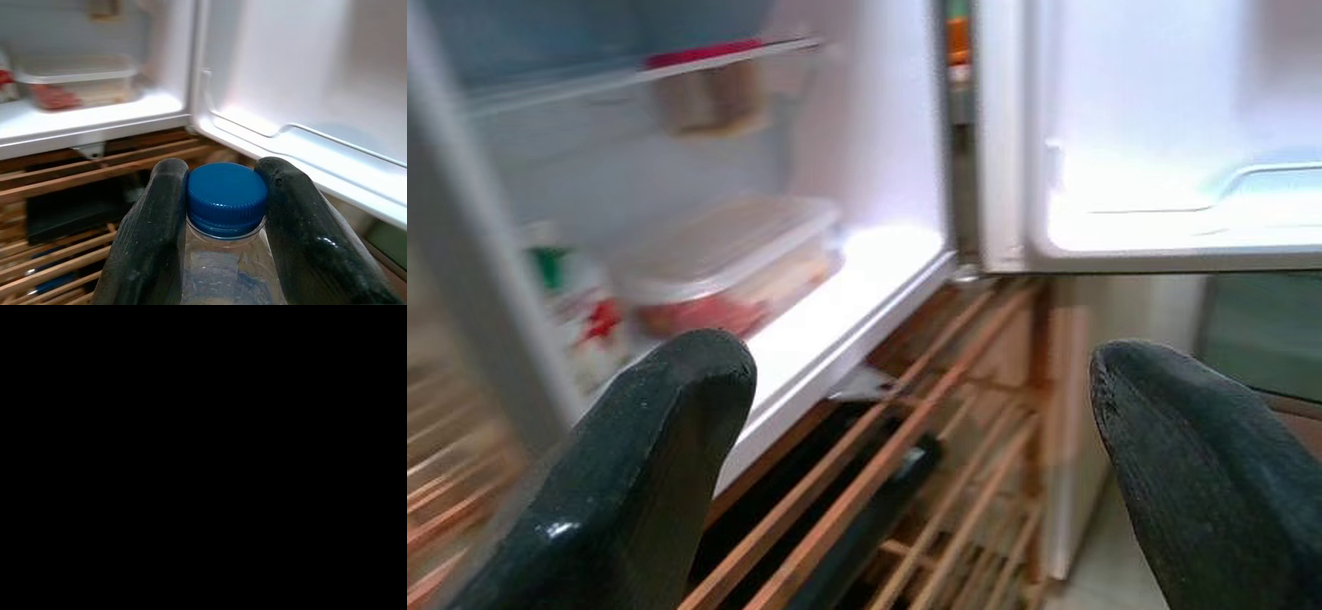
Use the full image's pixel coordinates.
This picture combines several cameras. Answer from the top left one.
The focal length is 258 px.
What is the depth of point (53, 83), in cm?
39.9
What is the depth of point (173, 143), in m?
0.46
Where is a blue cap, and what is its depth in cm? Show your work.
Location: (227, 199)
Edges: (188, 200), (266, 200)
Apparent size = 266 - 188 = 78 px
True size: about 2.5 cm
Distance from the camera = focal length * true size / apparent size = 258 * 2.5 / 78 = 8.3 cm
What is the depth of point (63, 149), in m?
0.40
